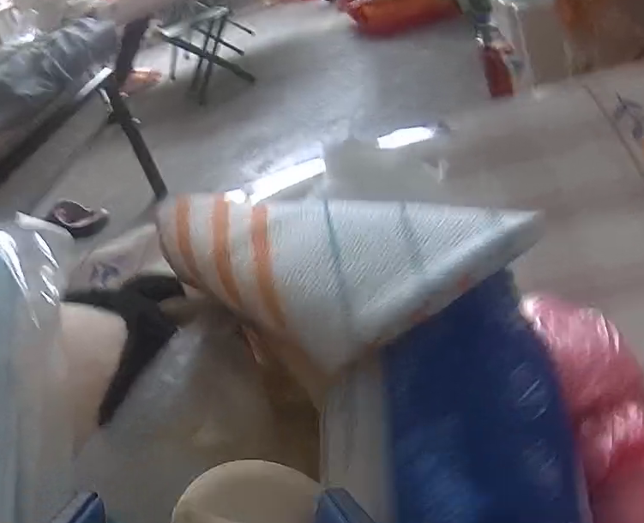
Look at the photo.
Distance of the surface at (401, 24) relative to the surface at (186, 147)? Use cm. As the crow flies, the surface at (186, 147) to the surface at (401, 24) is 94.2 centimeters.
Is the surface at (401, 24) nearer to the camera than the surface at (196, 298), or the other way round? The nearer to the camera, of the surface at (196, 298) and the surface at (401, 24), is the surface at (196, 298).
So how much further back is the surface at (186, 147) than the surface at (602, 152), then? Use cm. The depth gap between the surface at (602, 152) and the farther surface at (186, 147) is 153.8 centimeters.
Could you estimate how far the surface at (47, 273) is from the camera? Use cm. The range from the camera to the surface at (47, 273) is 21.5 centimeters.
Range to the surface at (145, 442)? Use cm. The range from the camera to the surface at (145, 442) is 19.4 centimeters.
